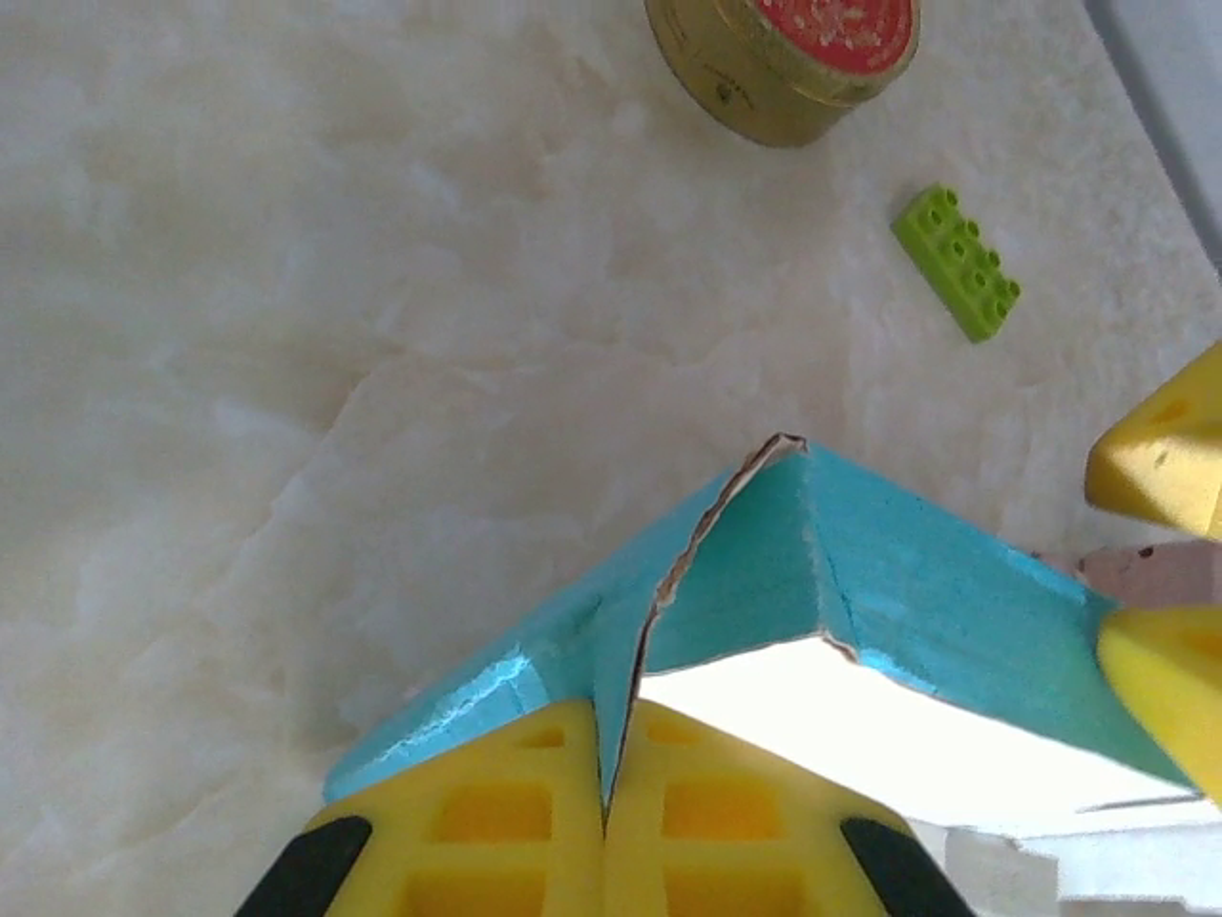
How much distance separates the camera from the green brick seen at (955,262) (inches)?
I'd say 12.0in.
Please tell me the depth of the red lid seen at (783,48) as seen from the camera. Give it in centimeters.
Maybe 24.1cm.
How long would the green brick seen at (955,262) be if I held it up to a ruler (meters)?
It's about 0.063m long.
